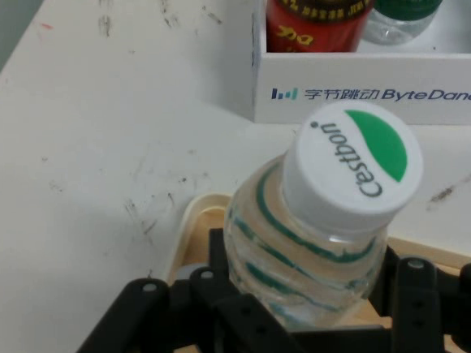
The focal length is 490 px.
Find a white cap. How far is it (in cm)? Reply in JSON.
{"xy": [352, 164], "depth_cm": 12.9}
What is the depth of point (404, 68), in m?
0.31
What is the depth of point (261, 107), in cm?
35.2
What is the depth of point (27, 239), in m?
0.34
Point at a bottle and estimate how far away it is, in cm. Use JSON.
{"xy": [395, 20], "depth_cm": 36.4}
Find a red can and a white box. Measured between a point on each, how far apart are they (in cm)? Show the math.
Red can: pixel (302, 26), depth: about 28.6 cm
White box: pixel (419, 79), depth: about 31.8 cm
Difference across the image: about 8.4 cm
Depth difference = 31.8 - 28.6 = 3.2 cm
Total distance = sqrt(difference across the image^2 + depth difference^2) = sqrt(8.4^2 + 3.2^2) = 9.0 cm
